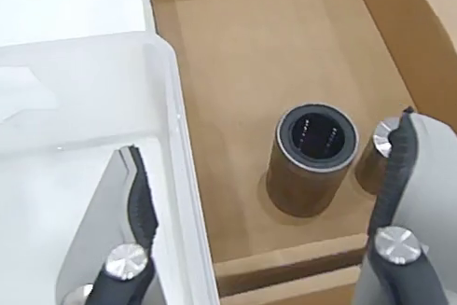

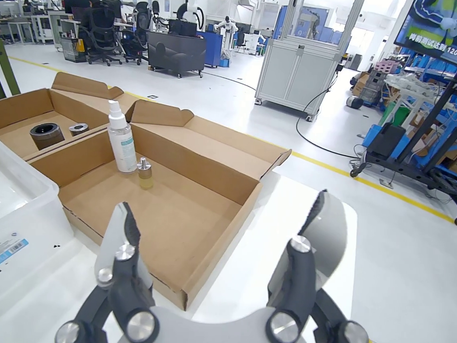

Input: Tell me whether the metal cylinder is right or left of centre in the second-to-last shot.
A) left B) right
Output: B)
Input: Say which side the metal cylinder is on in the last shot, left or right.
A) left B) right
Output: A)
